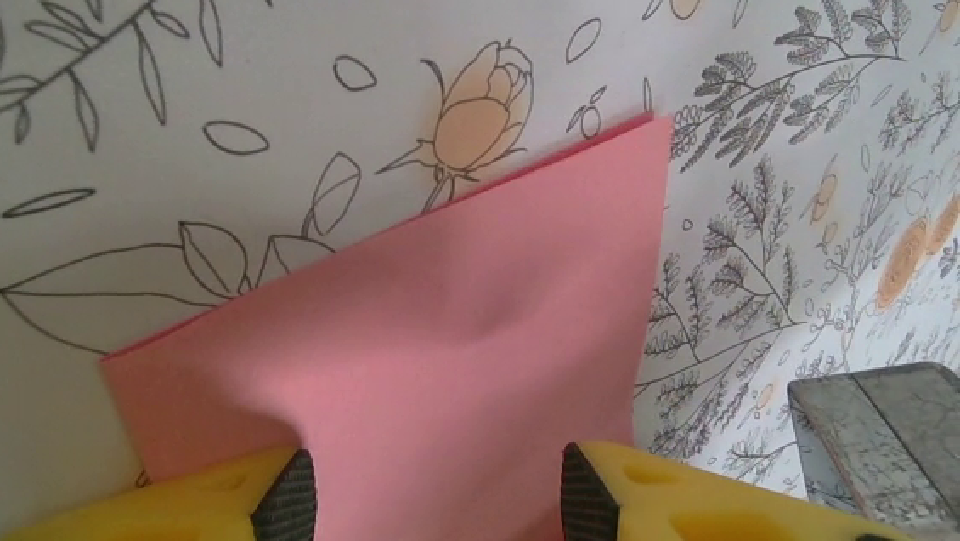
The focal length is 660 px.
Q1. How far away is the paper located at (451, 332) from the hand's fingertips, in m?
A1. 0.020

